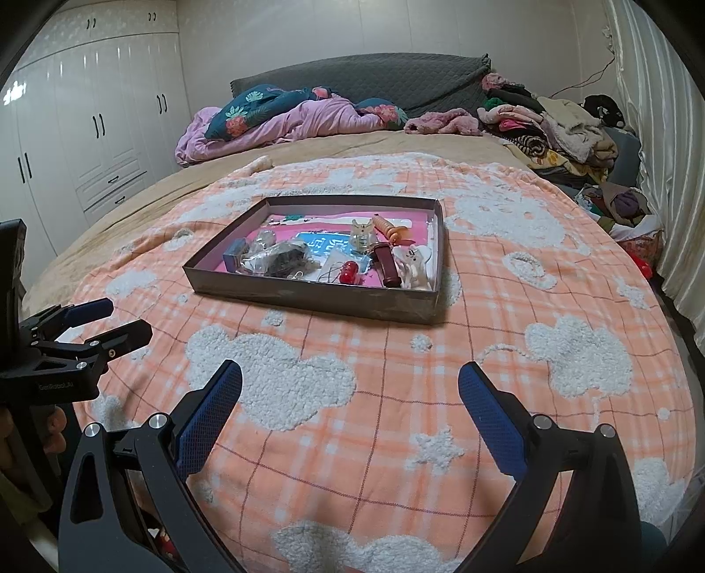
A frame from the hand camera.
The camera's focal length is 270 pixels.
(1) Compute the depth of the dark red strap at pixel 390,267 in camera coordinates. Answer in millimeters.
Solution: 266 mm
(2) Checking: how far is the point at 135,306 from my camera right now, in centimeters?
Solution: 29.8 cm
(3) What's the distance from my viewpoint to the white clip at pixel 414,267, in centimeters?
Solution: 25.8 cm
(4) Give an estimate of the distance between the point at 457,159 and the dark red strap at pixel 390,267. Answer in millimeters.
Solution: 704 mm
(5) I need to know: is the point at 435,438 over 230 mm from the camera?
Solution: no
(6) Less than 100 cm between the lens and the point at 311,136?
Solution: no
